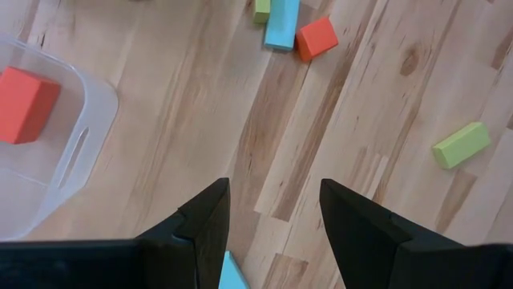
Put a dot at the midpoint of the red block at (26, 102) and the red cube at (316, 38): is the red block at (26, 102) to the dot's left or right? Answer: left
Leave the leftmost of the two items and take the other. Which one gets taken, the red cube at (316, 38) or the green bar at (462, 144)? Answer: the green bar
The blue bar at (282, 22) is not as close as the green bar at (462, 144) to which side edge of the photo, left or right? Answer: right
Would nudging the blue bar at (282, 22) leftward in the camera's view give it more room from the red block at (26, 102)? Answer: no
